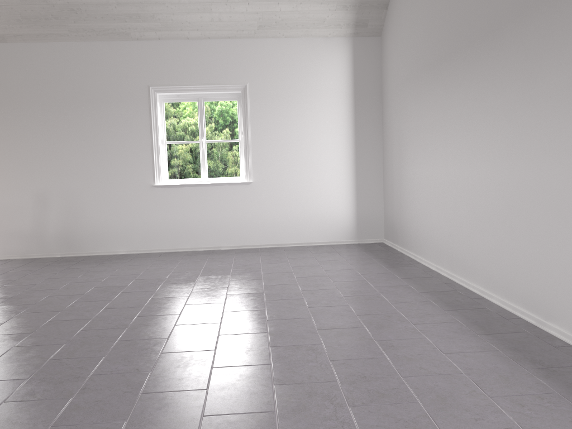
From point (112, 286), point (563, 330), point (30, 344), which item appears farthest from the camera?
point (112, 286)

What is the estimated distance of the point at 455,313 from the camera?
10.9 feet

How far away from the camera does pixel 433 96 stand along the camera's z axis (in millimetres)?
4588

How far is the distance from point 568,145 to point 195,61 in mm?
4640

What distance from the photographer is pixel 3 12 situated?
5.62 meters

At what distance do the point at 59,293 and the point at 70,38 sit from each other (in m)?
3.35

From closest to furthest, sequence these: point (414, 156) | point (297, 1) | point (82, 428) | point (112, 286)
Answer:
point (82, 428) → point (112, 286) → point (414, 156) → point (297, 1)

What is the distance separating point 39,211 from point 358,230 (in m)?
4.05

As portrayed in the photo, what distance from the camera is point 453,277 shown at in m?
4.26

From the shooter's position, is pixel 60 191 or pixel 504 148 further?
pixel 60 191

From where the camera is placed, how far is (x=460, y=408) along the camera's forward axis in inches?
79.9

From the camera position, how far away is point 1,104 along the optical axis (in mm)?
6043

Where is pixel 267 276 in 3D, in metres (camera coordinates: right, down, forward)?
(-0.17, 0.58, 4.68)

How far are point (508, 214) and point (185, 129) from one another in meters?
4.32

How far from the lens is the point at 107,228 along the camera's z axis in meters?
6.26

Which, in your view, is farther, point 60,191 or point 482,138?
point 60,191

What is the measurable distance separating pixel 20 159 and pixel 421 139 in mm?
4778

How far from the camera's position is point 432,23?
4.54m

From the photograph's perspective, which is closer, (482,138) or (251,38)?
(482,138)

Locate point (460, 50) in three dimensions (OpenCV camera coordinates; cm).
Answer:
(140, -131, 396)

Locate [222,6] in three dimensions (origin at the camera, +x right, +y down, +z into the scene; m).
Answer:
(-0.74, -2.41, 5.75)

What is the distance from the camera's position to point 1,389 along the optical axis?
2.36 m

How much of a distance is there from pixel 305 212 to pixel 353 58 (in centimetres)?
204
